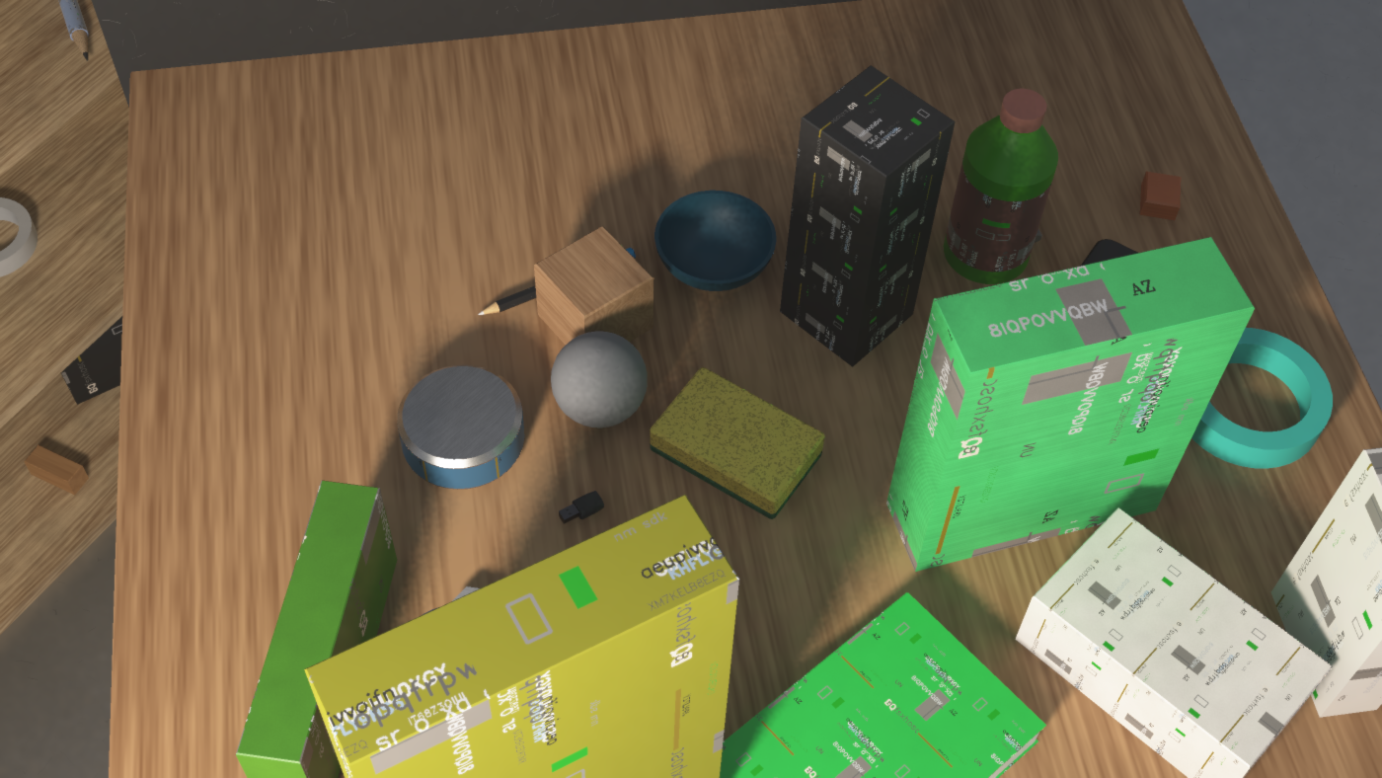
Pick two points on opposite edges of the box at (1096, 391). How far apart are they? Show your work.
True size ≈ 20.6 cm
Endpoints: (900, 441), (1230, 357)
Apparent size = √((1230 - 900)² + (441 - 357)²) = 341 px
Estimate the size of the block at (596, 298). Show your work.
True size ≈ 7.2 cm
Endpoints: (566, 245), (617, 334)
Apparent size = √((617 - 566)² + (334 - 245)²) = 103 px
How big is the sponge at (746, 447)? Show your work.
True size ≈ 10.6 cm
Endpoints: (671, 404), (803, 480)
Apparent size = √((803 - 671)² + (480 - 404)²) = 152 px
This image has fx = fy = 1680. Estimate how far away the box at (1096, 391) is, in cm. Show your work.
Distance = focal length × true size / apparent size = 1680 × 20.6 / 341 = 101.5 cm
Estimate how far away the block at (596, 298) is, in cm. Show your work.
Distance = focal length × true size / apparent size = 1680 × 7.2 / 103 = 117.4 cm
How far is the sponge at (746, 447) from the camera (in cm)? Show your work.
Distance = focal length × true size / apparent size = 1680 × 10.6 / 152 = 117.2 cm
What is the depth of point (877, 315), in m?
1.186
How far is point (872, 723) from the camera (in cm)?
102.8
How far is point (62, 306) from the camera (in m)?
1.892
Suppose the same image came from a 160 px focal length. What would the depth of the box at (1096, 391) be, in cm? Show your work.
Distance = focal length × true size / apparent size = 160 × 20.6 / 341 = 9.7 cm
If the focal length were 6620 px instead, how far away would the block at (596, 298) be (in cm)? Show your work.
Distance = focal length × true size / apparent size = 6620 × 7.2 / 103 = 462.8 cm
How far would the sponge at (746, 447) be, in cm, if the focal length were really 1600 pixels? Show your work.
Distance = focal length × true size / apparent size = 1600 × 10.6 / 152 = 111.6 cm
